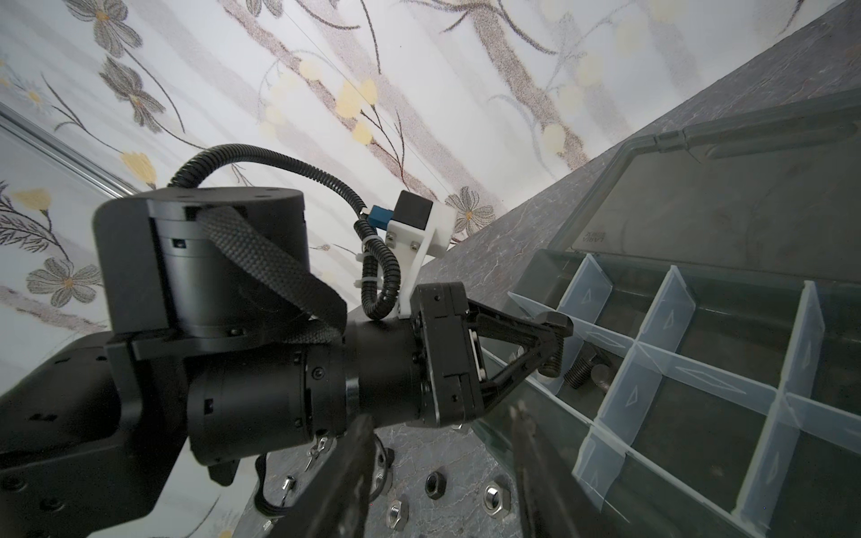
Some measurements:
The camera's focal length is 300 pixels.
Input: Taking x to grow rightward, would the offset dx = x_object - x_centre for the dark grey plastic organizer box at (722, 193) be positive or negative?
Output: positive
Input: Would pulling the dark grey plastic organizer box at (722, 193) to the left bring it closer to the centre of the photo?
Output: yes
